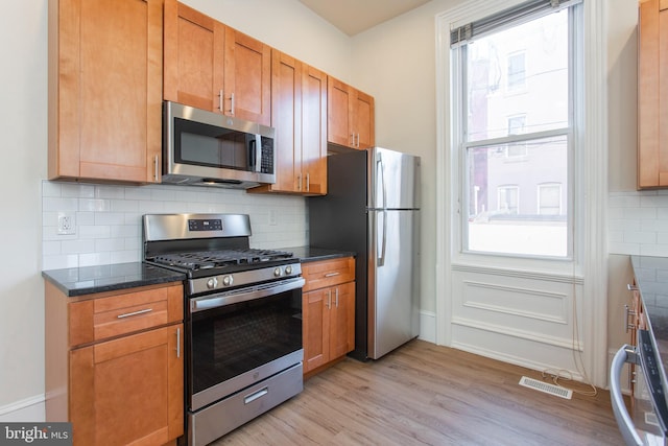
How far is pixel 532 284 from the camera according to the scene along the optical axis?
267cm

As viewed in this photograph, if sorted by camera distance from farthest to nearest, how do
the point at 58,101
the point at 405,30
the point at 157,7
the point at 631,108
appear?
the point at 405,30 > the point at 631,108 > the point at 157,7 > the point at 58,101

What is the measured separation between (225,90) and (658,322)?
7.71ft

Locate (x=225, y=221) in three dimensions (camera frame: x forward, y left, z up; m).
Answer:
(2.51, 0.81, 0.01)

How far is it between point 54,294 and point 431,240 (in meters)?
2.77

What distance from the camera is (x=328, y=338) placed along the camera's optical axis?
2.55 m

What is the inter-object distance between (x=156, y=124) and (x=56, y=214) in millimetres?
724

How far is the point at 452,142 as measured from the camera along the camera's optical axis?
3035 mm

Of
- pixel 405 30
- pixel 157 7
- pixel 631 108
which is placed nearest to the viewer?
pixel 157 7

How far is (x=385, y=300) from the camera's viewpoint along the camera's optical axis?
2.81 metres

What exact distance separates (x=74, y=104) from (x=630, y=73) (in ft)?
10.9

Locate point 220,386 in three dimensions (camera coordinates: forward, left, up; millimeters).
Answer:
(1793, 607, -878)

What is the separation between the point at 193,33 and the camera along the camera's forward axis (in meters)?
2.04

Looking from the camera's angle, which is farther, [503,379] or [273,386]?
[503,379]

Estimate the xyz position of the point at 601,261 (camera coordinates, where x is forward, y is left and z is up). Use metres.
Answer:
(2.34, -1.87, -0.27)

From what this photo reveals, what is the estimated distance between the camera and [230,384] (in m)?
1.83

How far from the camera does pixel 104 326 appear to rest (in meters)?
1.44

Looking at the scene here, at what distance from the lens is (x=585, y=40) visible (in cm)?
238

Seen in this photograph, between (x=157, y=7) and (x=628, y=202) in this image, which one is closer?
(x=157, y=7)

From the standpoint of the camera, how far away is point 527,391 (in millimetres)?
2309

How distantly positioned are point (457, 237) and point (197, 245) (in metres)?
2.22

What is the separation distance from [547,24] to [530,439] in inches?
115

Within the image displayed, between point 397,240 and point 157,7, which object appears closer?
point 157,7
